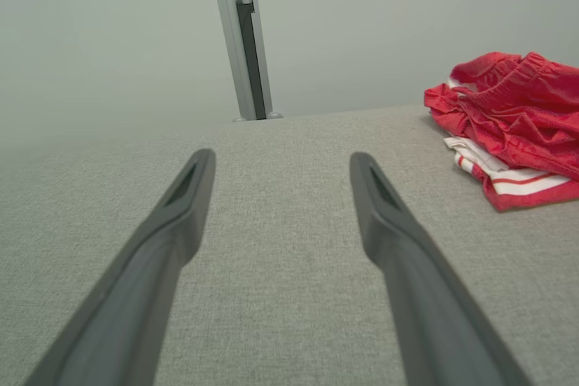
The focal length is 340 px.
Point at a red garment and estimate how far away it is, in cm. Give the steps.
Position in the image: (572, 122)
Edge pixels: (558, 63), (566, 198)
Span in the image = √((566 − 558)² + (198 − 63)²) = 135 px
True span ≈ 10.5 cm
Distance from the camera = focal length × true span / span in the image = 340 × 10.5 / 135 = 26.4 cm
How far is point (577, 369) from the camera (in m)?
0.161
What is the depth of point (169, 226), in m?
0.076
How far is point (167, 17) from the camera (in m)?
0.706
